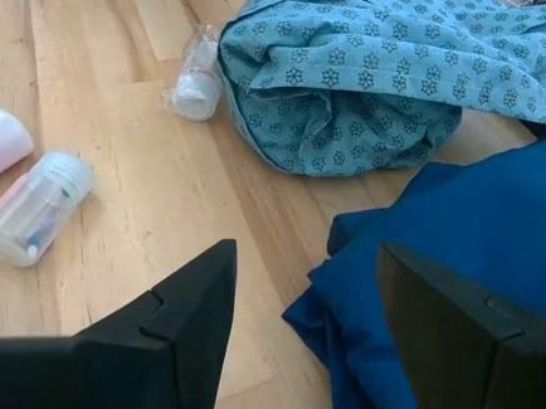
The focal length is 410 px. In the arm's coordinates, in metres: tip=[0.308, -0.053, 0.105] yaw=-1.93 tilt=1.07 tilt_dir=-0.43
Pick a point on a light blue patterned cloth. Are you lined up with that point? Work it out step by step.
Light blue patterned cloth: pixel (405, 63)
Spot straight below the gripper: (266, 378)
Gap right in the image ≈ 0.062 m
Gap up in the image ≈ 0.133 m
Image right, in the arm's axes = (cos(yaw), sin(yaw)) = (cos(-1.93), sin(-1.93)) = (-0.352, -0.936)
Image up, in the arm's axes = (-sin(yaw), cos(yaw)) = (0.936, -0.352)
Move = gap right × image right + gap up × image up = 0.062 × (-0.352, -0.936) + 0.133 × (0.936, -0.352) = (0.103, -0.105) m
New position = tip + move = (0.308, -0.053) + (0.103, -0.105) = (0.411, -0.158) m
Distance to move = √(0.103² + (-0.105)²) = 0.147 m
Lined up (within 0.02 m)? 0.147 ≥ 0.02, so no
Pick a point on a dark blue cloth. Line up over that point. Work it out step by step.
Dark blue cloth: pixel (531, 269)
Spot straight below the gripper: (266, 378)
Gap right in the image ≈ 0.126 m
Gap up in the image ≈ 0.041 m
Image right, in the arm's axes = (cos(yaw), sin(yaw)) = (cos(-1.93), sin(-1.93)) = (-0.352, -0.936)
Image up, in the arm's axes = (-sin(yaw), cos(yaw)) = (0.936, -0.352)
Move = gap right × image right + gap up × image up = 0.126 × (-0.352, -0.936) + 0.041 × (0.936, -0.352) = (-0.006, -0.132) m
New position = tip + move = (0.308, -0.053) + (-0.006, -0.132) = (0.302, -0.185) m
Distance to move = √((-0.006)² + (-0.132)²) = 0.132 m
Already lined up (within 0.02 m)? 0.132 ≥ 0.02, so no
